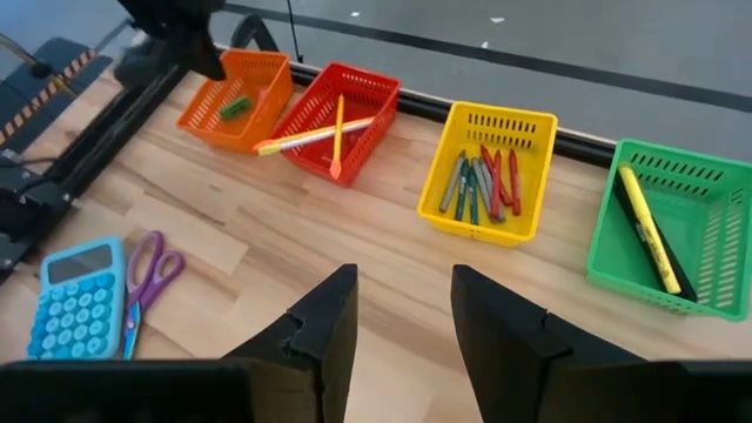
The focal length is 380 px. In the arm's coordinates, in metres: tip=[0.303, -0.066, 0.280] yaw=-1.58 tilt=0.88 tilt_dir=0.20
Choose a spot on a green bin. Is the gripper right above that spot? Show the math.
Green bin: pixel (693, 187)
Going straight down, the gripper lands at: (458, 376)
Gap right in the image ≈ 0.248 m
Gap up in the image ≈ 0.168 m
Image right, in the arm's axes = (cos(yaw), sin(yaw)) = (cos(-1.58), sin(-1.58)) = (-0.009, -1.000)
Image up, in the arm's axes = (-sin(yaw), cos(yaw)) = (1.000, -0.009)
Move = gap right × image right + gap up × image up = 0.248 × (-0.009, -1.000) + 0.168 × (1.000, -0.009) = (0.166, -0.250) m
Goal = tip + move = (0.303, -0.066) + (0.166, -0.250) = (0.469, -0.316) m
Distance to move = √(0.166² + (-0.250)²) = 0.300 m
Lined up (within 0.02 m)? 0.300 ≥ 0.02, so no
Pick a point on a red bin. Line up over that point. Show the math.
Red bin: pixel (341, 118)
Going straight down, the gripper lands at: (458, 376)
Gap right in the image ≈ -0.116 m
Gap up in the image ≈ 0.305 m
Image right, in the arm's axes = (cos(yaw), sin(yaw)) = (cos(-1.58), sin(-1.58)) = (-0.009, -1.000)
Image up, in the arm's axes = (-sin(yaw), cos(yaw)) = (1.000, -0.009)
Move = gap right × image right + gap up × image up = -0.116 × (-0.009, -1.000) + 0.305 × (1.000, -0.009) = (0.306, 0.113) m
Goal = tip + move = (0.303, -0.066) + (0.306, 0.113) = (0.609, 0.047) m
Distance to move = √(0.306² + 0.113²) = 0.326 m
Lined up before moving (within 0.02 m)? 0.326 ≥ 0.02, so no
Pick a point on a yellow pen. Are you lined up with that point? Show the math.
Yellow pen: pixel (646, 229)
Going straight down, the gripper lands at: (458, 376)
Gap right in the image ≈ 0.189 m
Gap up in the image ≈ 0.123 m
Image right, in the arm's axes = (cos(yaw), sin(yaw)) = (cos(-1.58), sin(-1.58)) = (-0.009, -1.000)
Image up, in the arm's axes = (-sin(yaw), cos(yaw)) = (1.000, -0.009)
Move = gap right × image right + gap up × image up = 0.189 × (-0.009, -1.000) + 0.123 × (1.000, -0.009) = (0.121, -0.190) m
Goal = tip + move = (0.303, -0.066) + (0.121, -0.190) = (0.424, -0.256) m
Distance to move = √(0.121² + (-0.190)²) = 0.225 m
Lined up (within 0.02 m)? 0.225 ≥ 0.02, so no
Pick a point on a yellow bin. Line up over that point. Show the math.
Yellow bin: pixel (499, 123)
Going straight down, the gripper lands at: (458, 376)
Gap right in the image ≈ 0.075 m
Gap up in the image ≈ 0.264 m
Image right, in the arm's axes = (cos(yaw), sin(yaw)) = (cos(-1.58), sin(-1.58)) = (-0.009, -1.000)
Image up, in the arm's axes = (-sin(yaw), cos(yaw)) = (1.000, -0.009)
Move = gap right × image right + gap up × image up = 0.075 × (-0.009, -1.000) + 0.264 × (1.000, -0.009) = (0.263, -0.077) m
Goal = tip + move = (0.303, -0.066) + (0.263, -0.077) = (0.566, -0.143) m
Distance to move = √(0.263² + (-0.077)²) = 0.274 m
Lined up before moving (within 0.02 m)? 0.274 ≥ 0.02, so no
